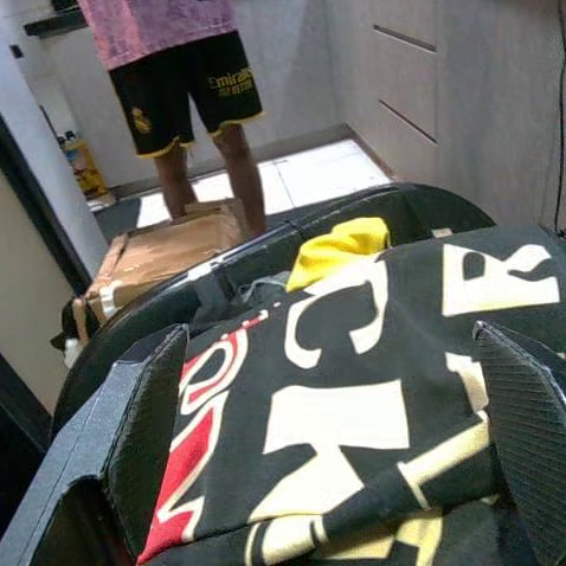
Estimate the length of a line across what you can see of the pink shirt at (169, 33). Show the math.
Real size ≈ 28.3 cm
Edges: (94, 33), (223, 33)
Size in the image = 223 − 94 = 129 px
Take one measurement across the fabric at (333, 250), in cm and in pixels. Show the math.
Real size ≈ 6.8 cm
Edges: (293, 269), (385, 226)
Size in the image = √((385 − 293)² + (269 − 226)²) = 102 px
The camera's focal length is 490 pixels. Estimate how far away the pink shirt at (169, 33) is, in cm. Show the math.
Distance from the camera = focal length × real size ÷ size in the image = 490 × 28.3 ÷ 129 = 107.5 cm
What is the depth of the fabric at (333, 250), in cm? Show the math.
Distance from the camera = focal length × real size ÷ size in the image = 490 × 6.8 ÷ 102 = 32.7 cm
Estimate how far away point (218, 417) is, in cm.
15.8
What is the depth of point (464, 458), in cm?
10.9
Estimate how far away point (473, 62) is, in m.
1.045
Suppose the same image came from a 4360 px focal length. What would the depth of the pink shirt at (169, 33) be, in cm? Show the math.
Distance from the camera = focal length × real size ÷ size in the image = 4360 × 28.3 ÷ 129 = 956.5 cm
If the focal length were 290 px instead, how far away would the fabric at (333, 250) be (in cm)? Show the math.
Distance from the camera = focal length × real size ÷ size in the image = 290 × 6.8 ÷ 102 = 19.3 cm
